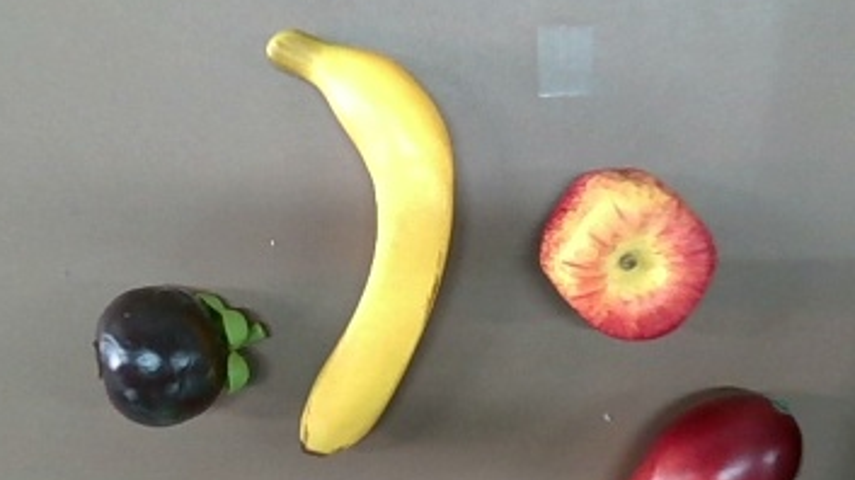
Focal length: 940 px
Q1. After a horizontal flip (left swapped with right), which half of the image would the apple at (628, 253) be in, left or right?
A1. left

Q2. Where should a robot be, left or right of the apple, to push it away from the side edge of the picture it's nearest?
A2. right

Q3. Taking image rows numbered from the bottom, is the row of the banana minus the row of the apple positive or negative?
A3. positive

